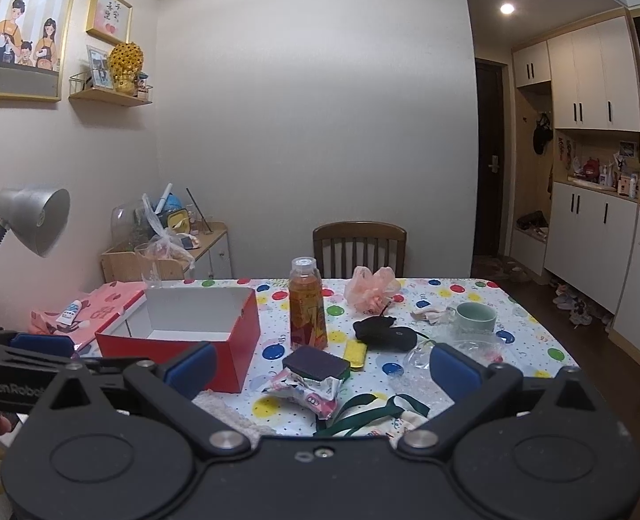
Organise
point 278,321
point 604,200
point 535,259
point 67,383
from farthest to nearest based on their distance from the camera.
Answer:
1. point 535,259
2. point 604,200
3. point 278,321
4. point 67,383

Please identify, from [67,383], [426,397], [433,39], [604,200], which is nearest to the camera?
[67,383]

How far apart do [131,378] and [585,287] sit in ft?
8.921

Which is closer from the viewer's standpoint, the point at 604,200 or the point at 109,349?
the point at 109,349

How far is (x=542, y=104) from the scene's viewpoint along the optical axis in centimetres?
246.5

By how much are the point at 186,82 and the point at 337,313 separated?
135.1 centimetres

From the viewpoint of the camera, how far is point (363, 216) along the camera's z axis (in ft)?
5.150

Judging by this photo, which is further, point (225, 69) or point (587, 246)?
point (587, 246)

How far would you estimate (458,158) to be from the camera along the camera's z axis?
4.822ft

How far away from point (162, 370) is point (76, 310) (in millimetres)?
934

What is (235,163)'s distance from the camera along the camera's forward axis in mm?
1490

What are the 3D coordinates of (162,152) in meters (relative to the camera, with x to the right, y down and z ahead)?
(-0.787, -0.539, 1.460)

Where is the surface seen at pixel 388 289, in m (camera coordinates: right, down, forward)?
(0.163, 0.070, 0.768)

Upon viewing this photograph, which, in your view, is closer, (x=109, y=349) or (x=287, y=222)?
(x=109, y=349)

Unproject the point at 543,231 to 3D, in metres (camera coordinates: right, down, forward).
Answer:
(2.058, -0.275, 2.528)

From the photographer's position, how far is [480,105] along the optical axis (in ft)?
8.923

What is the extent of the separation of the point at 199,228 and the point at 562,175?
109.25 inches

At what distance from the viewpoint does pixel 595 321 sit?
178.9 cm

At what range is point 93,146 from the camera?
36.80 inches

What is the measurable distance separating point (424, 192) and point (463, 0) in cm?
110.6

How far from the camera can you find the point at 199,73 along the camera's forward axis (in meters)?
1.343

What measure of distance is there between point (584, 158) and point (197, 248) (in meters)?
2.962

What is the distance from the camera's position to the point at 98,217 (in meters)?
1.003
